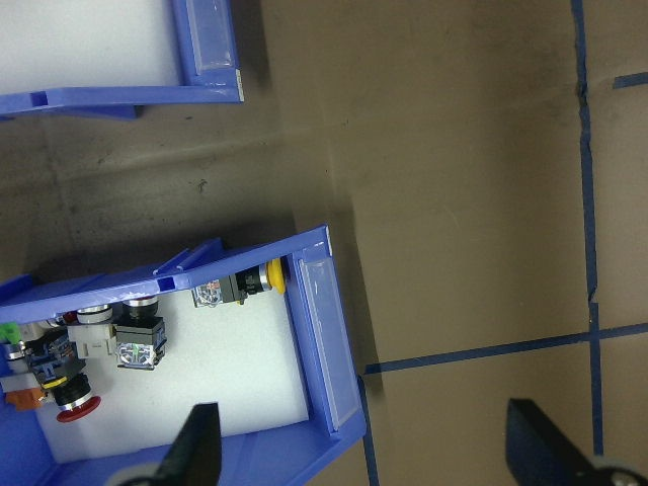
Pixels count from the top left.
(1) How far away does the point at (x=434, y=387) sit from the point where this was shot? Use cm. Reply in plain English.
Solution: The point at (x=434, y=387) lies at roughly 47.7 cm from the camera.
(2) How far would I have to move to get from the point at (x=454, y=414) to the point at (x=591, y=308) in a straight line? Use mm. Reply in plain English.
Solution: The direct distance between the point at (x=454, y=414) and the point at (x=591, y=308) works out to 173 mm.
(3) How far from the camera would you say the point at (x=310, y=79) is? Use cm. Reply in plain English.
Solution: The estimated depth of the point at (x=310, y=79) from the camera is 41.9 cm.
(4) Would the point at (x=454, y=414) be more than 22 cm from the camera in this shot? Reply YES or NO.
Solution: YES
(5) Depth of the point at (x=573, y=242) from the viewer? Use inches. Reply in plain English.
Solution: The camera sees the point at (x=573, y=242) at a depth of 17.6 in.
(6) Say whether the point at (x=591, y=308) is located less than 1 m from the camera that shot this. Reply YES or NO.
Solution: YES
